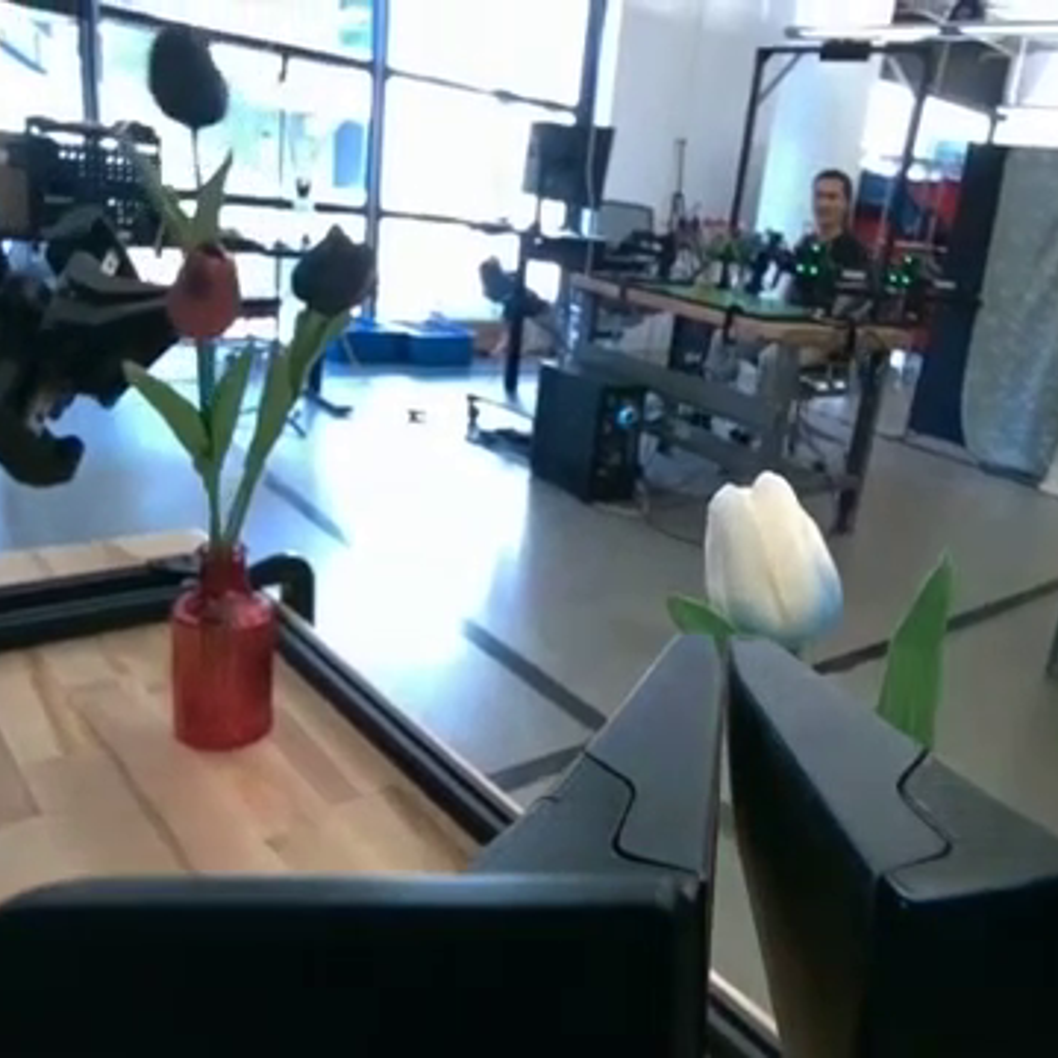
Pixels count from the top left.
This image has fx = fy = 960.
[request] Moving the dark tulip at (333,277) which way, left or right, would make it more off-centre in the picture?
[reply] left
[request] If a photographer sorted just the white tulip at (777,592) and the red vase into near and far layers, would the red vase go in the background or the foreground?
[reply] the background
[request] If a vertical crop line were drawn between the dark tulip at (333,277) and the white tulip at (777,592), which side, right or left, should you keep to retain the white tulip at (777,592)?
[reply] right
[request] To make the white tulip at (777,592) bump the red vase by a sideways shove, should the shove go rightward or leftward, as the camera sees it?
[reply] leftward
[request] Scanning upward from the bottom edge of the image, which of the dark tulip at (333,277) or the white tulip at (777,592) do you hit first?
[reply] the white tulip
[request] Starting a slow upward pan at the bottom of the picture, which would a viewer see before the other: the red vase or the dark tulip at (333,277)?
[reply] the red vase
